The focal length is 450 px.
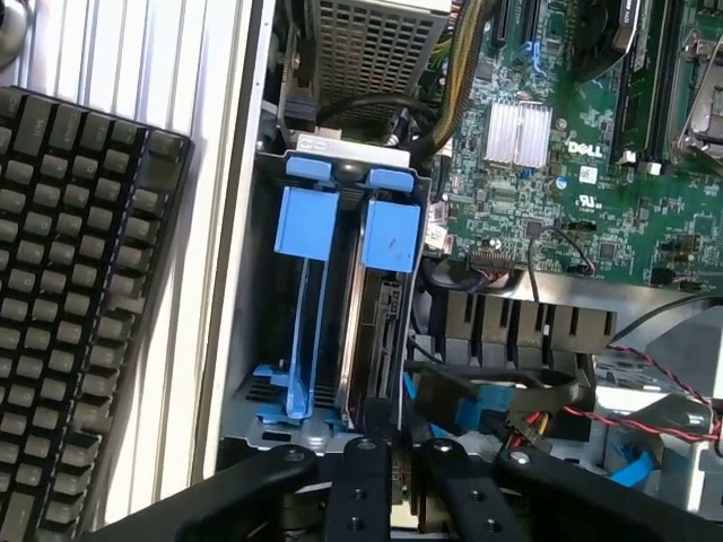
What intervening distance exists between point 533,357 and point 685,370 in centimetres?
10.8

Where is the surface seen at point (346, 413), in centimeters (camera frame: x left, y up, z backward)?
(0.6, -5.8, -18.7)

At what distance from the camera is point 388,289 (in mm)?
182

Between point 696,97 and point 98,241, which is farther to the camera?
point 696,97

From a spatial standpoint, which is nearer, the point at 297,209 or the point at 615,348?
the point at 297,209

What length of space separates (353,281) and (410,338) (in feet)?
0.207

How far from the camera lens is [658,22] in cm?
30.0

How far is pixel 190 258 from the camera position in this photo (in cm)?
32.4

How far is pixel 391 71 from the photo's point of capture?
0.219 m

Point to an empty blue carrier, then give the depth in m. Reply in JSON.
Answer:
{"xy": [308, 242], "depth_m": 0.173}

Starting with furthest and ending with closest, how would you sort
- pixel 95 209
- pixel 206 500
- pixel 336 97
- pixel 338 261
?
1. pixel 95 209
2. pixel 336 97
3. pixel 338 261
4. pixel 206 500

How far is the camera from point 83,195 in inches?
11.18

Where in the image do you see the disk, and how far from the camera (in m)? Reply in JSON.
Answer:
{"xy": [380, 340], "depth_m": 0.183}

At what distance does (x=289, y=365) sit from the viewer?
0.691 feet

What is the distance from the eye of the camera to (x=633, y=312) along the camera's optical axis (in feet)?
1.117

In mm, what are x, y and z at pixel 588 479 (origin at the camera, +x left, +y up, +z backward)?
(-46, -41, -89)

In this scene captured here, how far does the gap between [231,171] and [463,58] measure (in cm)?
14.9

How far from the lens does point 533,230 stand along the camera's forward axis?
322 mm

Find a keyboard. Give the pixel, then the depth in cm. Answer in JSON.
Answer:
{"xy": [68, 316], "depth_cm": 28.8}

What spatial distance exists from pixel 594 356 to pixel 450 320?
0.289 feet
